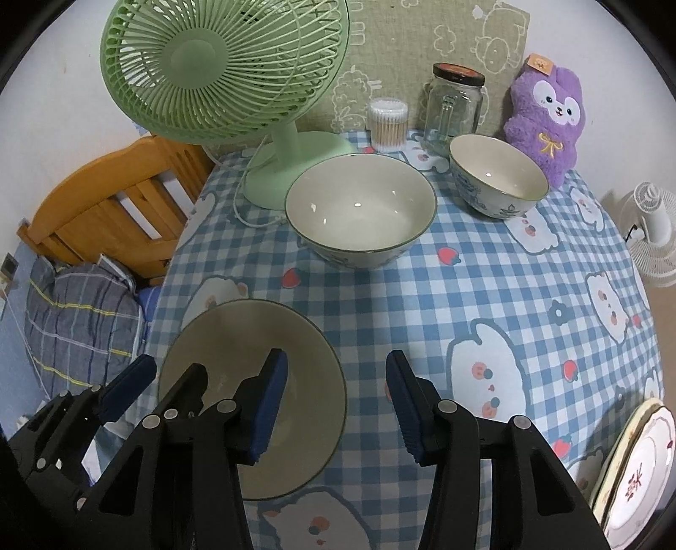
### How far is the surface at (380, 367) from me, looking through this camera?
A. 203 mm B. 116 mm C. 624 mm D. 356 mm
A. 203 mm

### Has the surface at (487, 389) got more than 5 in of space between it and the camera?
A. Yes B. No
A. Yes

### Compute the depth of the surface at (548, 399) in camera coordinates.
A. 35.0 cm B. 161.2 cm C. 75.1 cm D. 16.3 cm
D. 16.3 cm

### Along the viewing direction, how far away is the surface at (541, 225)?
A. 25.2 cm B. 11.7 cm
A. 25.2 cm

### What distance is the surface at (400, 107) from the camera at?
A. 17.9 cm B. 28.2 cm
B. 28.2 cm

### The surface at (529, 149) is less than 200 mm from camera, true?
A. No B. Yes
A. No

